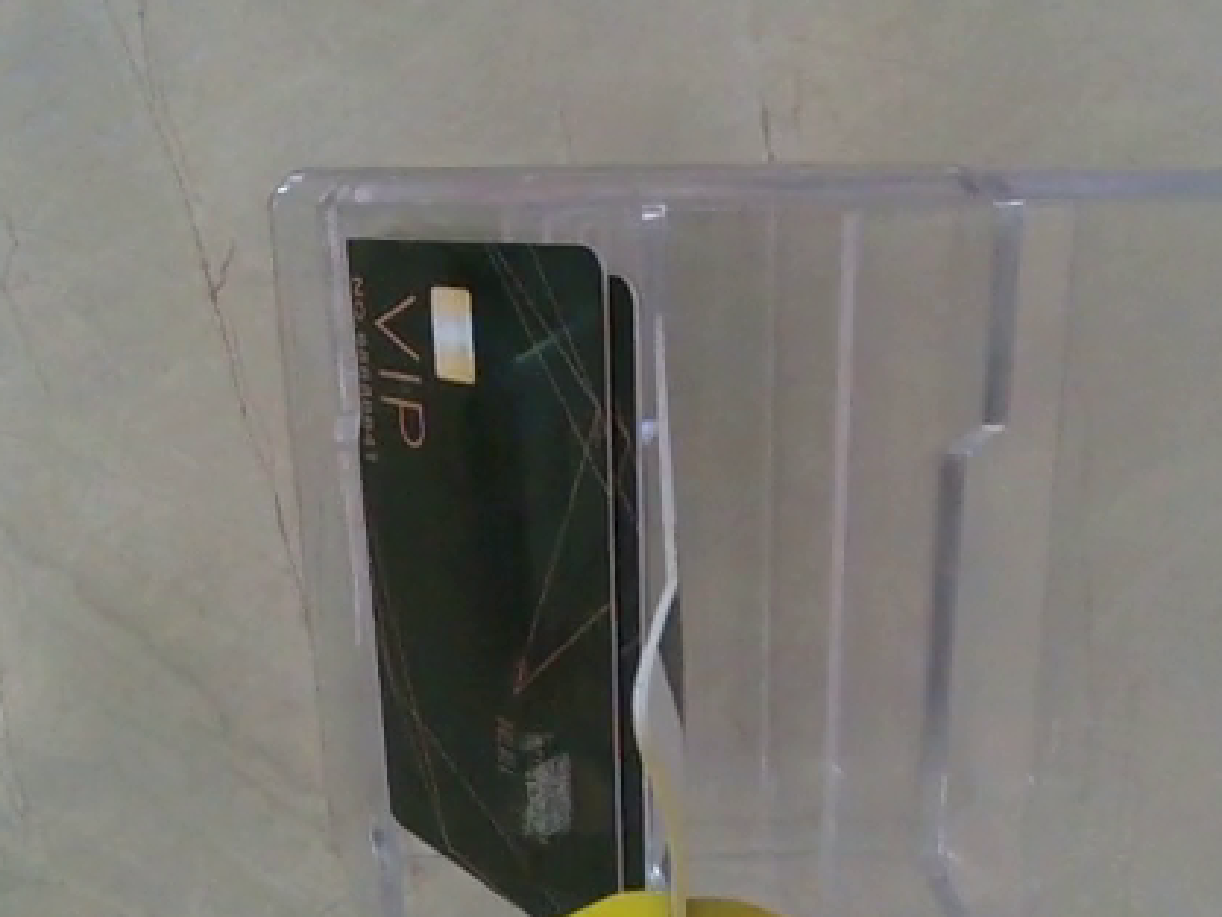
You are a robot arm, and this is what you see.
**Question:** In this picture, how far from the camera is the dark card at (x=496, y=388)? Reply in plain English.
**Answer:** The camera sees the dark card at (x=496, y=388) at a depth of 12.7 cm.

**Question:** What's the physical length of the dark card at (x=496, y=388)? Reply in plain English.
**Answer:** Physically, the dark card at (x=496, y=388) is about 7.8 cm in length.

